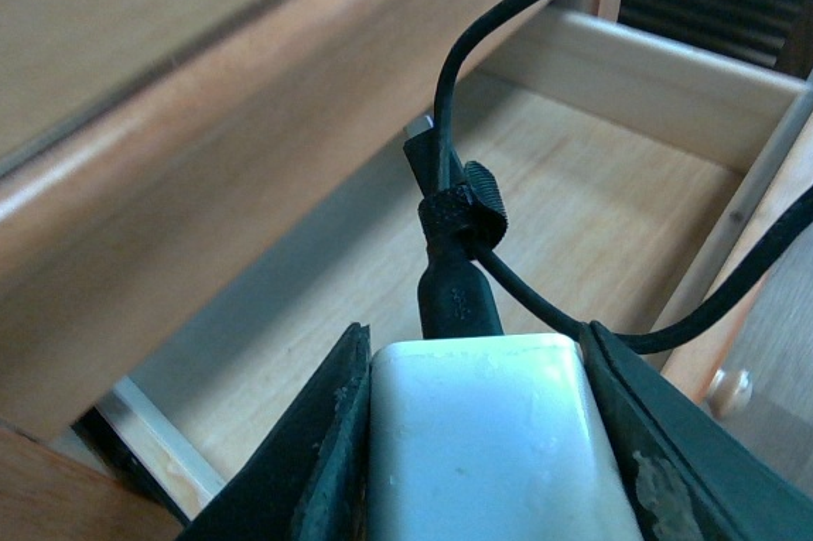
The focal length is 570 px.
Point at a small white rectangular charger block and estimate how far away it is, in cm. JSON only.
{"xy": [492, 469], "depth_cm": 7.5}
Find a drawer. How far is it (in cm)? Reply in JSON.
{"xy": [634, 146], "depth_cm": 38.4}
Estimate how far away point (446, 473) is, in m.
0.07
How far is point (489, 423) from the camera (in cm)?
7.9
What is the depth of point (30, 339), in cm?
16.2
